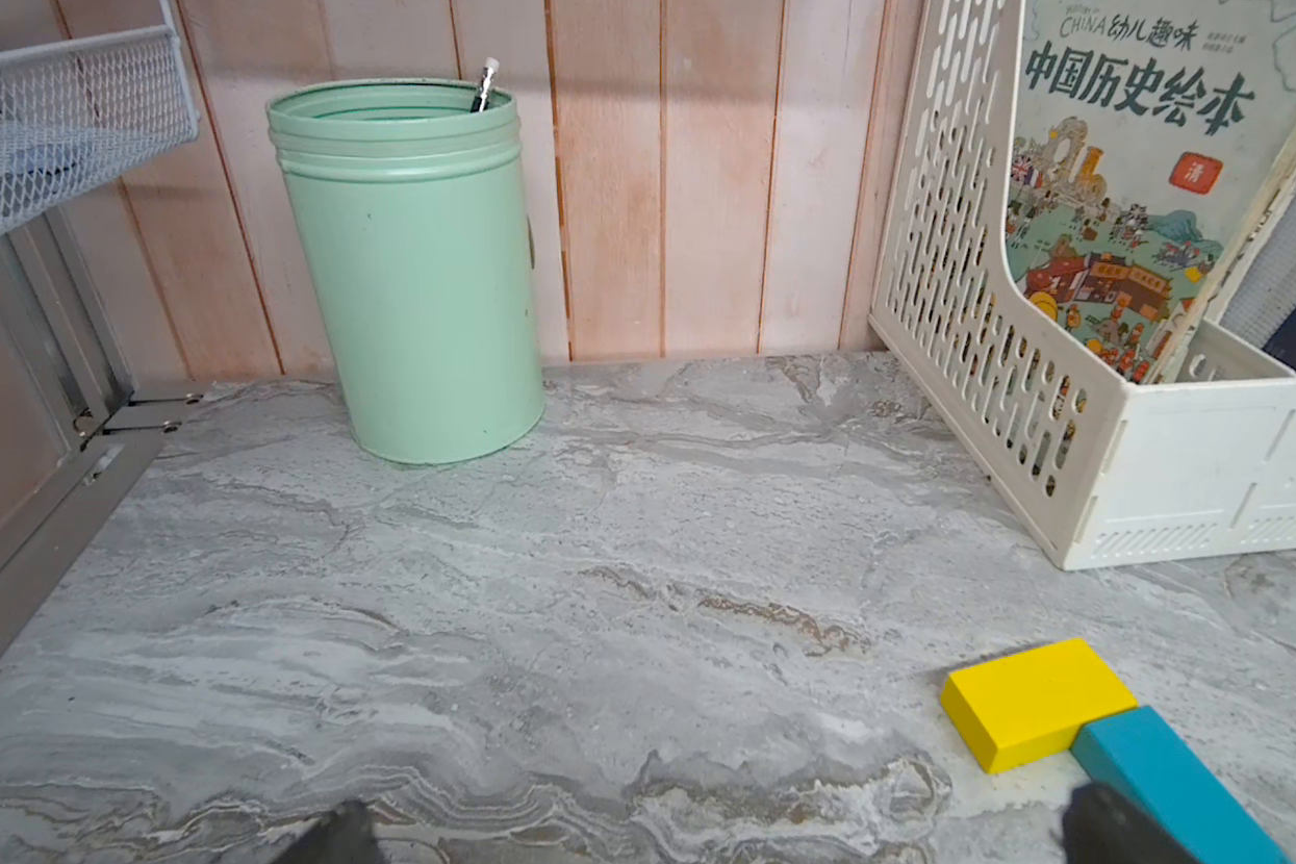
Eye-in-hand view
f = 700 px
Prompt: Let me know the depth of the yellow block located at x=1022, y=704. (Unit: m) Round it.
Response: 0.24 m.

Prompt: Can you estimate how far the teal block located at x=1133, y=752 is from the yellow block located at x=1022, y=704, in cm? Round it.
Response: 3 cm.

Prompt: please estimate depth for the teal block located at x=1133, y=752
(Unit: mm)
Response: 229 mm.

